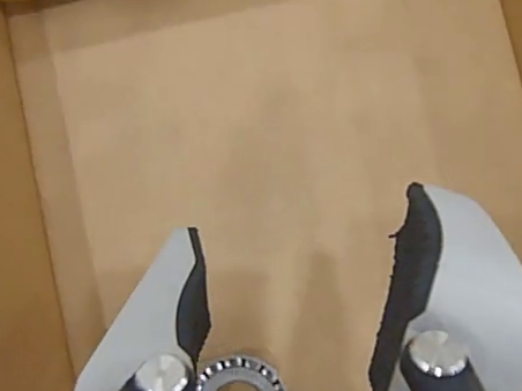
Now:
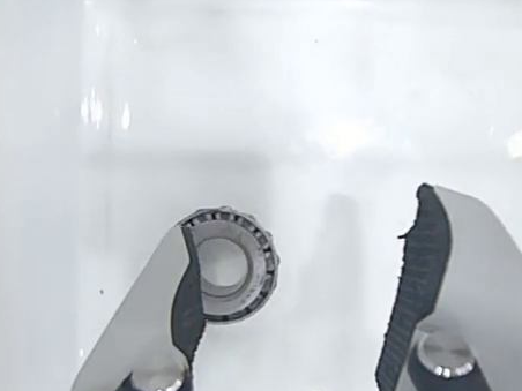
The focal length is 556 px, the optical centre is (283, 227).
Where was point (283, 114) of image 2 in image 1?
out of view
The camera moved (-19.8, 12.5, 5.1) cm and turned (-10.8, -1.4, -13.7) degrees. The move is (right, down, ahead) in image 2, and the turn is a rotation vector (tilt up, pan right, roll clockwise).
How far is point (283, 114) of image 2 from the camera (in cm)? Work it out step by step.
In image 1: out of view, so can't triangulate
Depth by eye ≈ 18.6 cm
